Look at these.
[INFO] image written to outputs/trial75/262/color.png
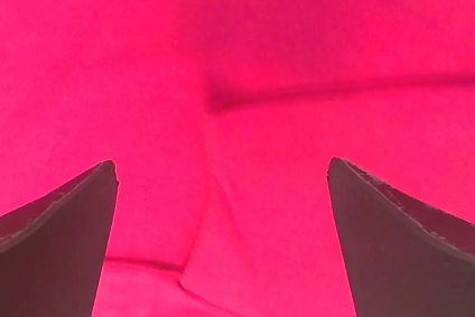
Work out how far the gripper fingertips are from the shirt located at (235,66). 68 millimeters
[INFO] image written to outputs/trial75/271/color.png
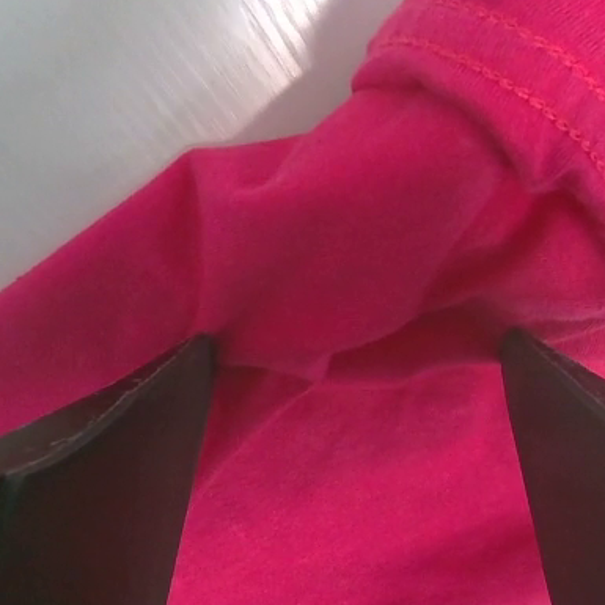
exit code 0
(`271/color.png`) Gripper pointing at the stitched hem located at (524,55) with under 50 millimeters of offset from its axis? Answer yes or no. No
